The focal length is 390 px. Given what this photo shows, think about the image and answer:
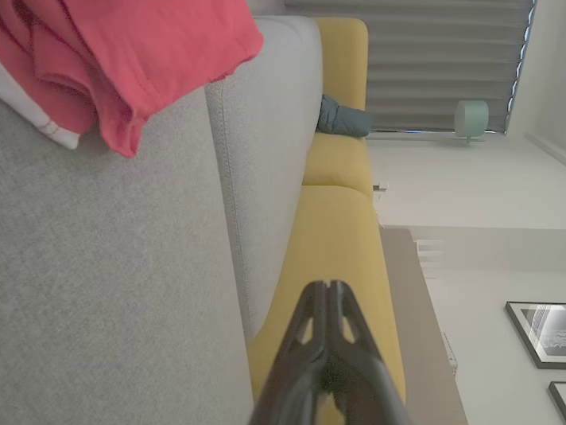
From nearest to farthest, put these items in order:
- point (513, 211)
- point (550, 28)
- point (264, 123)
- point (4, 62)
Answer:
point (4, 62)
point (264, 123)
point (513, 211)
point (550, 28)

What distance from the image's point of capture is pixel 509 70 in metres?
3.474

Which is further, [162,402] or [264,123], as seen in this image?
[264,123]

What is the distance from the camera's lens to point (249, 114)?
660 millimetres

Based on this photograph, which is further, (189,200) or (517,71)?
(517,71)

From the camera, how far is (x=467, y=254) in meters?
2.072

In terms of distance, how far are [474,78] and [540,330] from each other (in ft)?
8.787

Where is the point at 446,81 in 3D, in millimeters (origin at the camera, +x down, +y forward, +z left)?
(-1205, 3575, -1503)

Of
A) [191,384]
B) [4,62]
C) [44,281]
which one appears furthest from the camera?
[191,384]

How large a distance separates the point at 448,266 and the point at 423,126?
2045mm

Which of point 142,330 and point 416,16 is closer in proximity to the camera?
point 142,330

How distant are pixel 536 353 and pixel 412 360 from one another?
2.396ft

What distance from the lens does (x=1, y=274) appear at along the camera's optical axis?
6.09 inches

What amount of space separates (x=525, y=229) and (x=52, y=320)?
228.5 cm

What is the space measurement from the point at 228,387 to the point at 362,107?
2699mm

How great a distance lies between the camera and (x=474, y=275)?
208.3 centimetres

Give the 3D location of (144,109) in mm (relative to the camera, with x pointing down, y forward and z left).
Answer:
(-43, 176, 58)

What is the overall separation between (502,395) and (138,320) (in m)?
1.589

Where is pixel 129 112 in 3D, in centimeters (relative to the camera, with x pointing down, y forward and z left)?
(-4.2, 17.9, 6.5)

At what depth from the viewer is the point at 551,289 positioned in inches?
75.71

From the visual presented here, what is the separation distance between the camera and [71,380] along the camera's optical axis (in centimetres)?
18.7

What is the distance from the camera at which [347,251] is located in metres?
1.240

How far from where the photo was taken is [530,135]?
3564 millimetres
